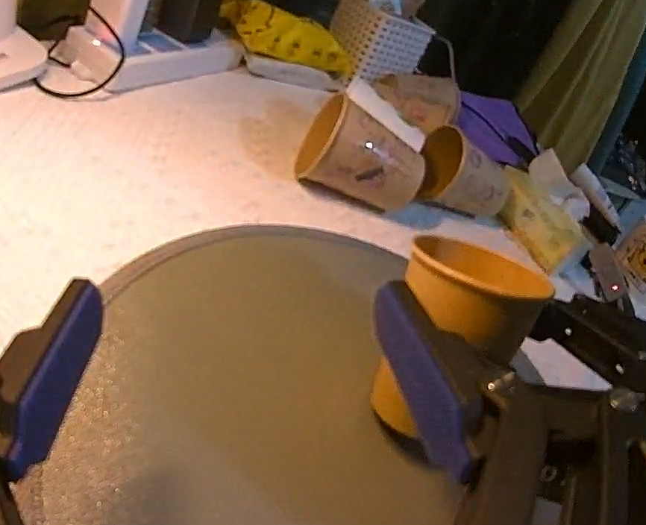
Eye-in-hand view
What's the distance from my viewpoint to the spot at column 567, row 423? It's roughly 8.0 cm from the lens.
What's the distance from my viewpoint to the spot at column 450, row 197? It's roughly 39.0 cm from the lens.
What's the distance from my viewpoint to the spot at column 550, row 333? It's roughly 20.5 cm from the lens.
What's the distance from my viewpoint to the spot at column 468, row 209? It's roughly 41.8 cm from the lens.
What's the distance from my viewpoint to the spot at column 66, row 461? It's roughly 13.1 cm from the lens.
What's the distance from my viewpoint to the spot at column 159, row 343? It's roughly 18.6 cm from the lens.
